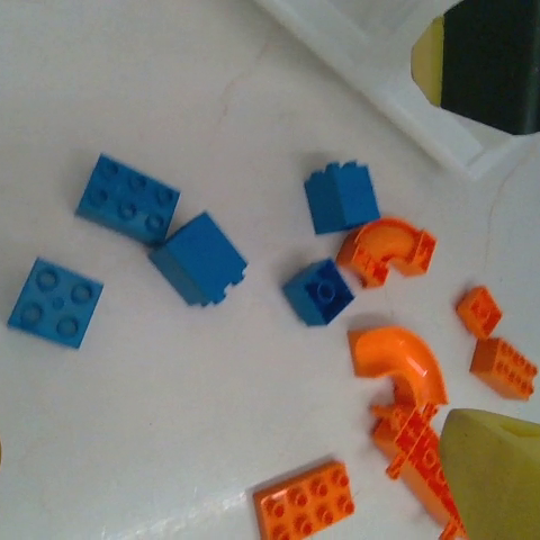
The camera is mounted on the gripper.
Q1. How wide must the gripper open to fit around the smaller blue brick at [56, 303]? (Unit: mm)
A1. ~31 millimetres

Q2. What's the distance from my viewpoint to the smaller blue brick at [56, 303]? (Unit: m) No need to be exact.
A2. ~0.19 metres

